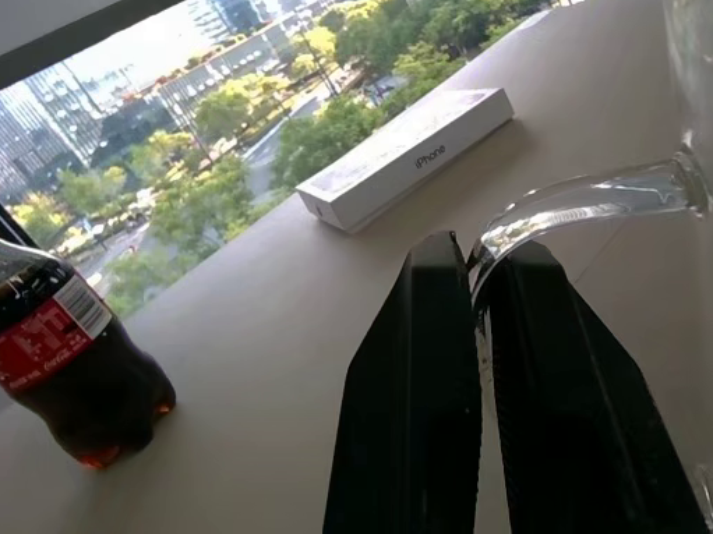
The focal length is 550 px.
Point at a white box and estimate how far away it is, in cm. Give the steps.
Pixel: (350, 191)
Edge pixels: (316, 216), (496, 89)
Size in pixels = √((496 − 316)² + (216 − 89)²) = 220 px
Physical size ≈ 18.4 cm
Depth = focal length × physical size ÷ size in pixels = 550 × 18.4 ÷ 220 = 46.0 cm
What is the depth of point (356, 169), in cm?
44.9
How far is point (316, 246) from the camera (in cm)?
42.2
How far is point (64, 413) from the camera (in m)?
0.276
